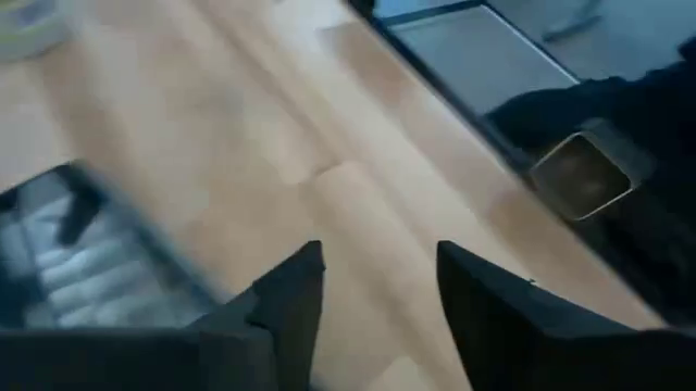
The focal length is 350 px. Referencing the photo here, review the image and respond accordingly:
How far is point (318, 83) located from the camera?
0.797ft

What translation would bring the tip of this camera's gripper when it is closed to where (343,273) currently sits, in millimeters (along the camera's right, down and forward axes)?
(-14, 17, 63)

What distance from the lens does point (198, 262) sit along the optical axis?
0.160 meters

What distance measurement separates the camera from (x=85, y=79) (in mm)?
199

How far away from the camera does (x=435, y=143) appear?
0.237 meters

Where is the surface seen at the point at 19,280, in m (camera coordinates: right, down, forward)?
(-0.132, 0.033, 0.139)

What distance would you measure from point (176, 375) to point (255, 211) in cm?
14.8

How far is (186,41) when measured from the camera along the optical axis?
235mm

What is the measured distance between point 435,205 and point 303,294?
14.5 centimetres

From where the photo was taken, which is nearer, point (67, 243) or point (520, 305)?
point (520, 305)

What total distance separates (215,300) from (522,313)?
12.9 cm

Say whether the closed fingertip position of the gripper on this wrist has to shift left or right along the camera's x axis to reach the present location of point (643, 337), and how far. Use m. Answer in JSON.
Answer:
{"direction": "right", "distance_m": 0.023}

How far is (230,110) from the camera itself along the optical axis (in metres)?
0.212

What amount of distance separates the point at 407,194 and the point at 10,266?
18.7 centimetres

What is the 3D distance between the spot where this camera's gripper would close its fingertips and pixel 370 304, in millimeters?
66

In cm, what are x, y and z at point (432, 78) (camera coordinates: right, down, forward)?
(6.5, -9.7, 28.1)

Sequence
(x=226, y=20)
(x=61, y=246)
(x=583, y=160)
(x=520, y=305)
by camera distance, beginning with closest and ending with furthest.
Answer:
(x=520, y=305) → (x=61, y=246) → (x=583, y=160) → (x=226, y=20)

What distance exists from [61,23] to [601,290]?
14.43 inches

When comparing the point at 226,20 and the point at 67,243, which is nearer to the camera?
the point at 67,243

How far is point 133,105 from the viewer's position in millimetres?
197

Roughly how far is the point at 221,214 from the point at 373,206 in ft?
0.265

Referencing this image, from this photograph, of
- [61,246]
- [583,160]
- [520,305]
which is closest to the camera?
[520,305]

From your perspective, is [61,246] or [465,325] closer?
[465,325]

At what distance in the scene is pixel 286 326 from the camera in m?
0.066

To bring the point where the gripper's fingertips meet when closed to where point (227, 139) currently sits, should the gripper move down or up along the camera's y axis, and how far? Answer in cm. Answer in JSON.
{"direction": "up", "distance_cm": 5.3}

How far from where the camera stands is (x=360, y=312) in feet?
0.539

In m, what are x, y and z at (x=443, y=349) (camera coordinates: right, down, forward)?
(0.043, 0.070, 0.164)
